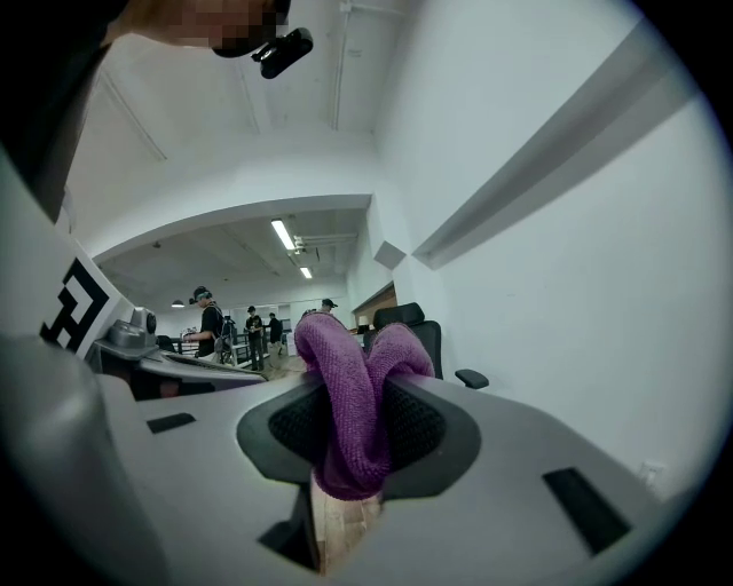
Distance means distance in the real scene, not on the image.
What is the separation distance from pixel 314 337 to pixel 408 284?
1.30 metres

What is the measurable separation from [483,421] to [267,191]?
1830mm

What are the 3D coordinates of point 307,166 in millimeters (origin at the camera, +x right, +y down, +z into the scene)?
(-530, -1191, 1435)

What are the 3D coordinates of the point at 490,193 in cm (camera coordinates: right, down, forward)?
(56.1, -41.4, 59.4)

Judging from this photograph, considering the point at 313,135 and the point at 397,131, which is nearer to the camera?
the point at 397,131

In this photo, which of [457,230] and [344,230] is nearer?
[457,230]

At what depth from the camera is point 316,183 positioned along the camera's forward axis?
141.1 cm

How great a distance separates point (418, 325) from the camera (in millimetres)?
1170

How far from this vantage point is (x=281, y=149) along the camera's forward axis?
1439 millimetres

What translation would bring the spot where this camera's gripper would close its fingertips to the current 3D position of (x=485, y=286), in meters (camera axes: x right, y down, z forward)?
(0.653, -0.064, 0.689)

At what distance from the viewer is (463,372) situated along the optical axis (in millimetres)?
738

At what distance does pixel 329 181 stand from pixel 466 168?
1.22 m

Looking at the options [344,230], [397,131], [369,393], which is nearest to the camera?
[369,393]

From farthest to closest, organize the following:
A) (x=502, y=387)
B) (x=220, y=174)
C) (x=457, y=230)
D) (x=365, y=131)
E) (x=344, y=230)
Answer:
(x=344, y=230)
(x=365, y=131)
(x=220, y=174)
(x=457, y=230)
(x=502, y=387)

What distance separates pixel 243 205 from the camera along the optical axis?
1.28 meters

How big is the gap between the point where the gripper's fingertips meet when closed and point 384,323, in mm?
1145

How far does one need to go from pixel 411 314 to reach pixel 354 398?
1171 mm

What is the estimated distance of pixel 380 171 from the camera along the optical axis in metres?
1.54

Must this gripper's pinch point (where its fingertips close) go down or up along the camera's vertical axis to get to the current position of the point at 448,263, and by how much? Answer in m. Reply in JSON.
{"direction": "up", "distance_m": 0.221}

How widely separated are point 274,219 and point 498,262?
3.21 metres

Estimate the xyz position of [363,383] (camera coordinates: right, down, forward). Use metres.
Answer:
(0.001, 0.050, 0.084)

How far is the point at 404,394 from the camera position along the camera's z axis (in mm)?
76

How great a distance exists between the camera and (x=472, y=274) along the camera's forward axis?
875 millimetres

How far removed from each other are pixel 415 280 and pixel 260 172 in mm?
1771

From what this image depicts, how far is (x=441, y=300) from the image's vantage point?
47.45 inches

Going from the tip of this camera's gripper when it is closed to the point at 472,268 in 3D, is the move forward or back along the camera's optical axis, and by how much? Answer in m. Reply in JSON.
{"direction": "forward", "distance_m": 0.764}

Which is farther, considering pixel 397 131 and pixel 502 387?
pixel 397 131
